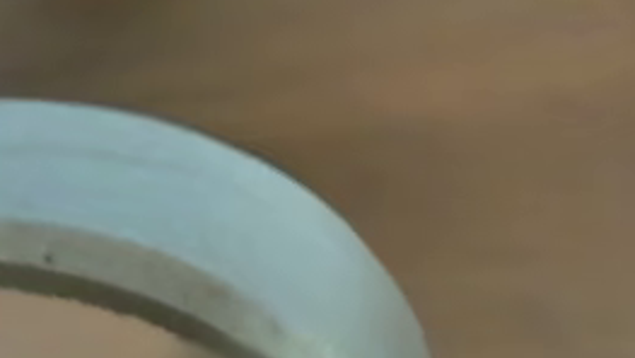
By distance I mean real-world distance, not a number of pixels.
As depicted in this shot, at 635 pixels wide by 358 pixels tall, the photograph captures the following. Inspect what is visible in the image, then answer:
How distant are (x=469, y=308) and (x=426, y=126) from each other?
94 millimetres

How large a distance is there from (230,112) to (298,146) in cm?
4.6

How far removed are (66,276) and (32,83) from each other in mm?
461

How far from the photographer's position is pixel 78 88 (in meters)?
0.48

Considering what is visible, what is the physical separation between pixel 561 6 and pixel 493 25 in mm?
36

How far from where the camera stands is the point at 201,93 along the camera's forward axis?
0.45 meters

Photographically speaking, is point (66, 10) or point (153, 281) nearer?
point (153, 281)

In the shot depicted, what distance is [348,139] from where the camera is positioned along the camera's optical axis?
41.7 cm

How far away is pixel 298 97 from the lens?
431mm

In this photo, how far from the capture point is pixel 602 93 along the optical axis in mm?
371

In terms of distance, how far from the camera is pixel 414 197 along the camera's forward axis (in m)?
0.40

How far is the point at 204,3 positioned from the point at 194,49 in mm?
28

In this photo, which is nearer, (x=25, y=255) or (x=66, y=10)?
(x=25, y=255)

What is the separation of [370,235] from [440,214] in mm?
38

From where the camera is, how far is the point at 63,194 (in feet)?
0.22

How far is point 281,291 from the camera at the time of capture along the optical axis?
69mm

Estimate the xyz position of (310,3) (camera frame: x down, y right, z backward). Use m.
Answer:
(-0.097, -0.003, -0.436)

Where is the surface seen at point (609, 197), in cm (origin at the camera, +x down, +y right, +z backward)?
(0.9, 14.1, -36.4)

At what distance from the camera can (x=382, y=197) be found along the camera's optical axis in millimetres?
406

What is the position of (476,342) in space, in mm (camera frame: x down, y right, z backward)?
(79, 78, -378)

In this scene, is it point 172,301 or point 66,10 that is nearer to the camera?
point 172,301
